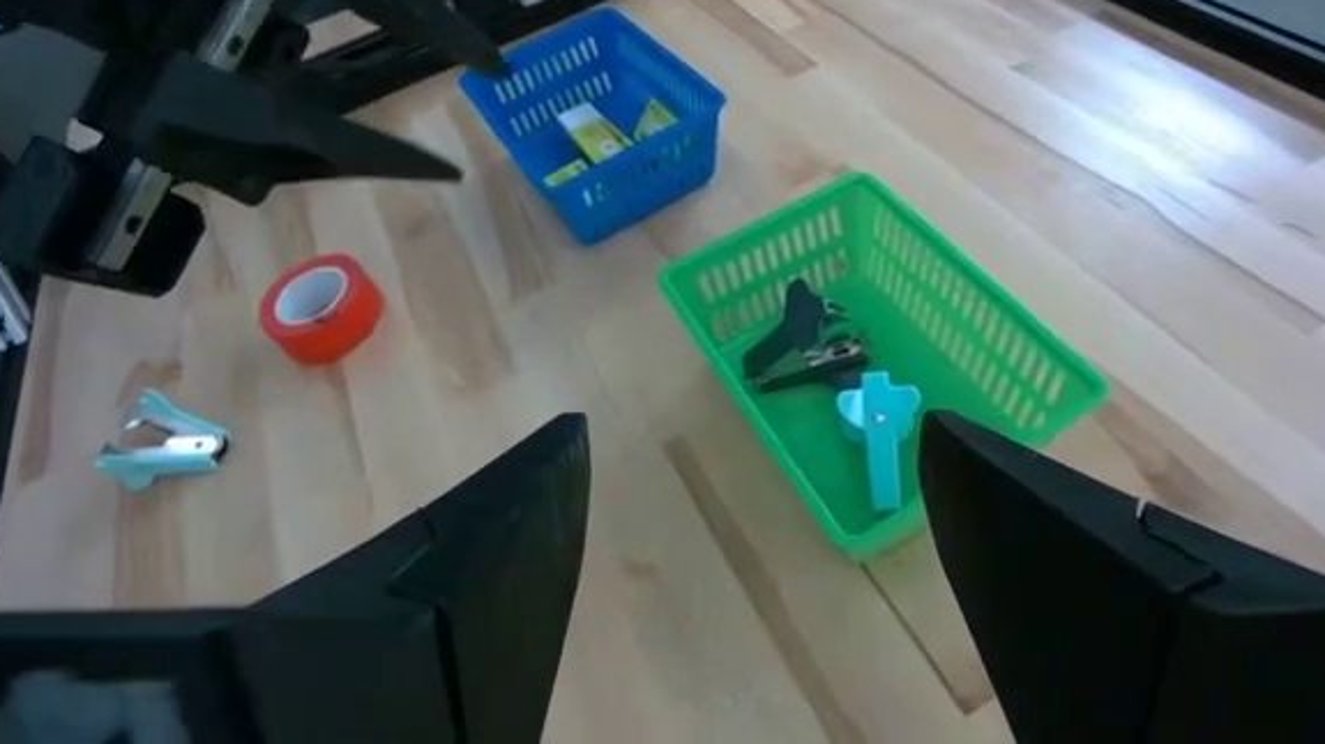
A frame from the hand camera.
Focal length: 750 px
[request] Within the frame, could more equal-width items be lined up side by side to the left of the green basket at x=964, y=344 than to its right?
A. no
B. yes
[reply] B
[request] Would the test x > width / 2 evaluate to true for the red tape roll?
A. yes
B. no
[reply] B
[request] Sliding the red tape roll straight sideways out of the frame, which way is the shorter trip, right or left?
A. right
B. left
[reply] B
